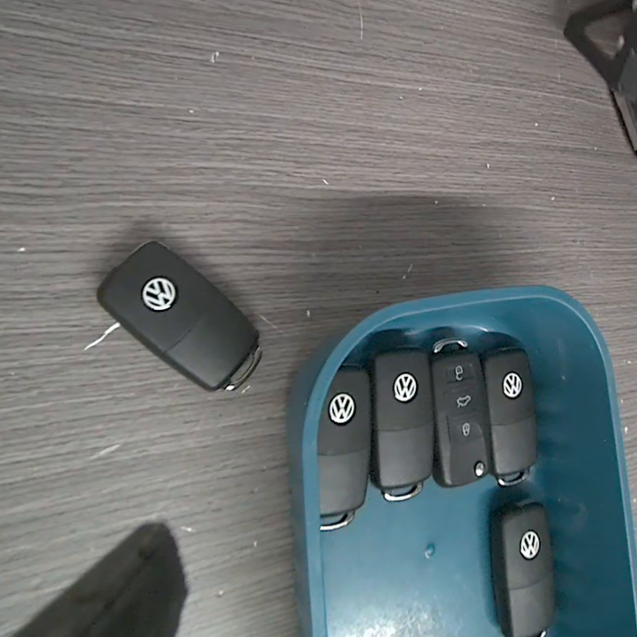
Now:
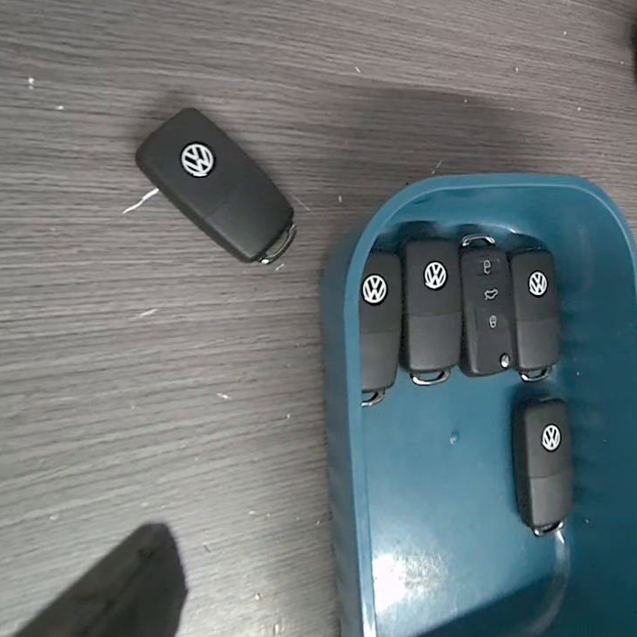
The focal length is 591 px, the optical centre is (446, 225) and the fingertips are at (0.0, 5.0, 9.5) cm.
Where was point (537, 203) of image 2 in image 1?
[507, 310]
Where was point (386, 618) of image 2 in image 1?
out of view
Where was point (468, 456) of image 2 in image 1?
[444, 569]
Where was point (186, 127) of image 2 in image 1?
[147, 263]
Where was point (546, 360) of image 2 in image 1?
[523, 463]
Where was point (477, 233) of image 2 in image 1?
[449, 337]
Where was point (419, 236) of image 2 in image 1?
[389, 347]
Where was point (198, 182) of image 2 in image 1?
[159, 316]
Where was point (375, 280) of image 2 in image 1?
[343, 399]
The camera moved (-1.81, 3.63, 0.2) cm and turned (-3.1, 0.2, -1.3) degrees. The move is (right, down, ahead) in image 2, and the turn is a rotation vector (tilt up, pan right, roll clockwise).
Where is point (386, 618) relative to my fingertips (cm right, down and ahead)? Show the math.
Match in image 1: out of view, so can't triangulate
Estimated depth ≈ 28.2 cm
Right of the camera ≈ -2.9 cm
Down from the camera ≈ 17.6 cm
Offset = (right, down, depth) - fingertips = (-2.9, 17.6, 28.2) - (0.0, 5.0, 9.5) = (-2.9, 12.6, 18.7) cm
If I closed now, would that point be between the fingertips? no
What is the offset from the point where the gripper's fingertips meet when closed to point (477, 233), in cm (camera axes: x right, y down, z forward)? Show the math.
Match in image 1: (449, 337)
Lens distortion: small, but non-square pixels can throw off triangulation
Estimated depth ≈ 32.4 cm
Right of the camera = (x - centre x) · depth / focal length = (477 - 446) · 32.4 / 591 = 1.7 cm
Down from the camera = (y - centre y) · depth / focal length = (233 - 225) · 32.4 / 591 = 0.4 cm
Offset = (right, down, depth) - fingertips = (1.7, 0.4, 32.4) - (0.0, 5.0, 9.5) = (1.7, -4.6, 22.9) cm
If I closed now, would that point be between the fingertips? no
